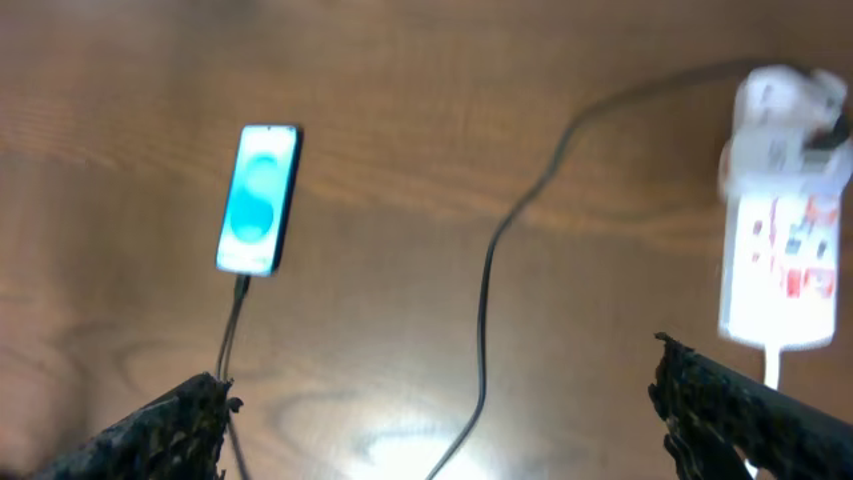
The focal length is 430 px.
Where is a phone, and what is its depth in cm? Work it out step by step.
Position in the image: (271, 142)
Edge pixels: (245, 274), (272, 126)
Size in pixels = √((272 − 245)² + (274 − 126)²) = 150 px
Physical size ≈ 16.1 cm
Distance from the camera = focal length × physical size / size in pixels = 430 × 16.1 / 150 = 46.2 cm
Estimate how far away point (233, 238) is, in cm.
45.8
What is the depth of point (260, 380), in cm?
43.1
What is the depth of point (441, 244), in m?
0.41
